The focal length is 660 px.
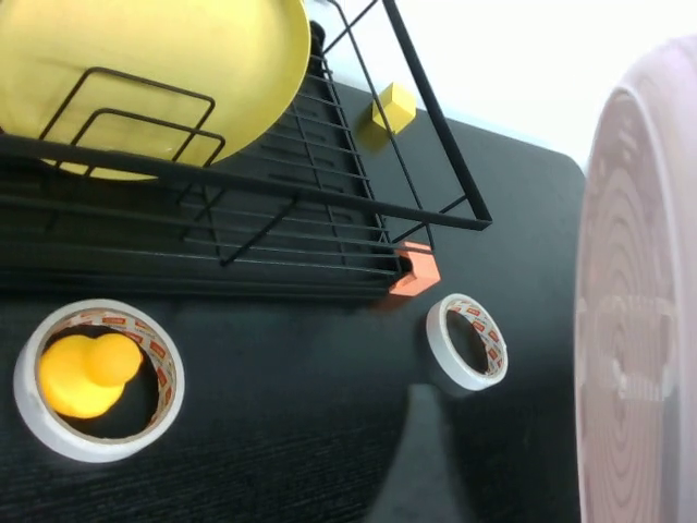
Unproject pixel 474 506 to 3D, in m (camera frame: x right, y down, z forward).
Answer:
(0.105, 0.191, 0.536)

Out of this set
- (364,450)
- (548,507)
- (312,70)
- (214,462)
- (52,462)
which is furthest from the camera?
(312,70)

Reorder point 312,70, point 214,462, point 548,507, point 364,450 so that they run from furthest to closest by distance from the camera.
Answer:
point 312,70 > point 548,507 > point 364,450 > point 214,462

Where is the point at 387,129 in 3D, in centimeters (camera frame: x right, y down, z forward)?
(4.6, -15.3, 71.0)

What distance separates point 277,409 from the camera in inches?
18.41

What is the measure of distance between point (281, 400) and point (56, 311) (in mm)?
165

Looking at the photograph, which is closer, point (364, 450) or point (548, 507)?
point (364, 450)

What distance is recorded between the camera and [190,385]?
17.13 inches

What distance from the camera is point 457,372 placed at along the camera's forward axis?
1.966 ft

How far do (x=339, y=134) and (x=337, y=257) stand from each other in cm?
17.1

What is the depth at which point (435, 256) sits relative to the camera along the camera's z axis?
2.281 feet

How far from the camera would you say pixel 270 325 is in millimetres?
505

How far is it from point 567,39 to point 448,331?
1.471ft

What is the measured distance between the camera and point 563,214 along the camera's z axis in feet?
3.20

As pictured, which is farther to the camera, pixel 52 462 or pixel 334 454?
pixel 334 454

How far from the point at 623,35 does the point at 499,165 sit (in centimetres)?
22.7

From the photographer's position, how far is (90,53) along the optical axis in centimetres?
37.8

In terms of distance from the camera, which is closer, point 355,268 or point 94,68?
point 94,68

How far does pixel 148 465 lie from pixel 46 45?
0.25 meters

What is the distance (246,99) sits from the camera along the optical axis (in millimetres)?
445

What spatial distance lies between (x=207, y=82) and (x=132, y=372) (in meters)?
0.19

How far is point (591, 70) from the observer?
923 millimetres

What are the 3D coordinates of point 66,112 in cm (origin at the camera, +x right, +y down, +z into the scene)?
(-16.8, -9.6, 40.2)
